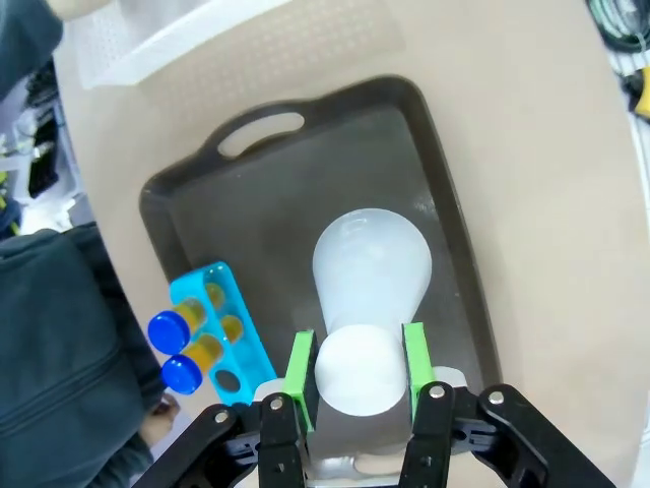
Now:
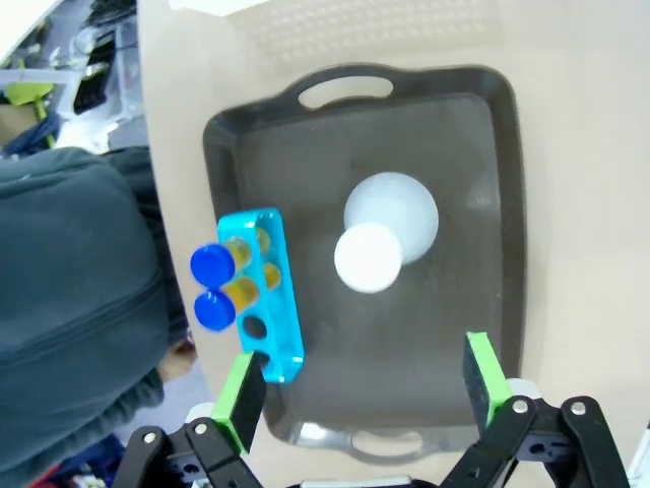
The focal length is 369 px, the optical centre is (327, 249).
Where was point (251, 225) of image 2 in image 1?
[200, 284]
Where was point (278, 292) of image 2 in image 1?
[244, 341]
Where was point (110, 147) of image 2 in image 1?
[72, 224]
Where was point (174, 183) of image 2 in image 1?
[125, 255]
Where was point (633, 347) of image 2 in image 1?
[613, 308]
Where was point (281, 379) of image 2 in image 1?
hidden
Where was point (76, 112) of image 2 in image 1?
[32, 196]
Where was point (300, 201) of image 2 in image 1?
[243, 249]
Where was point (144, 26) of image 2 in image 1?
[67, 109]
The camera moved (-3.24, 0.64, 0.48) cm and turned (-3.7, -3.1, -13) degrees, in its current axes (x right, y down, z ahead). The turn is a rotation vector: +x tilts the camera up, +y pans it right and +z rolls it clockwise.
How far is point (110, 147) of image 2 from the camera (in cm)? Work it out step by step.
Same point in image 1: (72, 224)
Lens distortion: too large to triangulate
Estimated depth ≈ 149.0 cm
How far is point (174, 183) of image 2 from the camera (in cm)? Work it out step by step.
Same point in image 1: (125, 255)
Lens distortion: too large to triangulate
Estimated depth ≈ 39.1 cm
